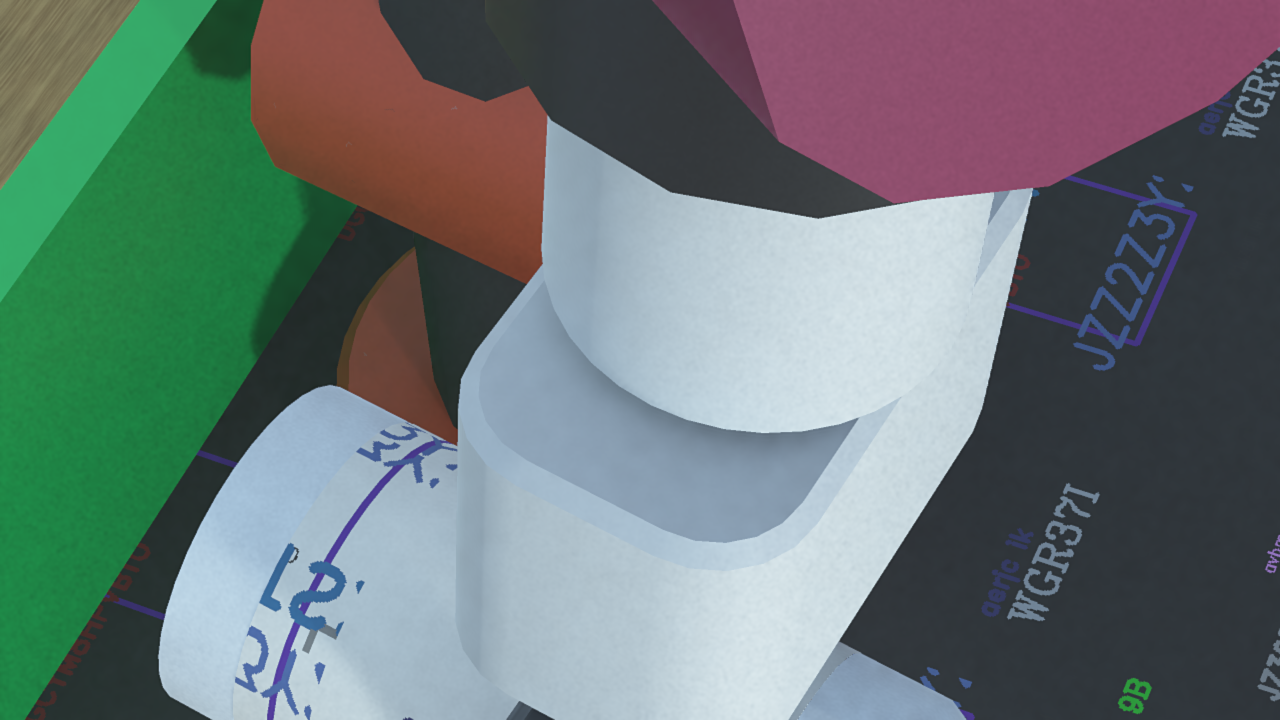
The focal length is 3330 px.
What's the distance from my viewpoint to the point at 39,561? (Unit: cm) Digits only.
92.5
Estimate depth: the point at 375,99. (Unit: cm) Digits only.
84.3
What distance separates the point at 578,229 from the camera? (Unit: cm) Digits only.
41.7
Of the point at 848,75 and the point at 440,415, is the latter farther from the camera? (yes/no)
yes
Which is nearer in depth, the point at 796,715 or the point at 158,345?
point at 796,715
